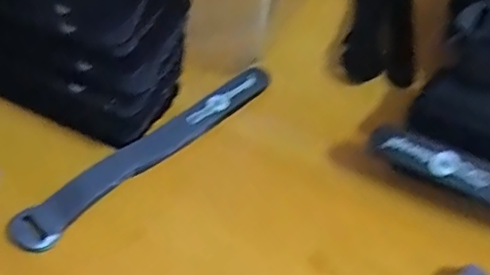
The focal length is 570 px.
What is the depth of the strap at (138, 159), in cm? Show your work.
Edge pixels: (13, 244), (269, 79)
Real size ≈ 19.5 cm
Size in the image = √((269 - 13)² + (244 - 79)²) = 305 px
Depth = focal length × real size / size in the image = 570 × 19.5 / 305 = 36.4 cm
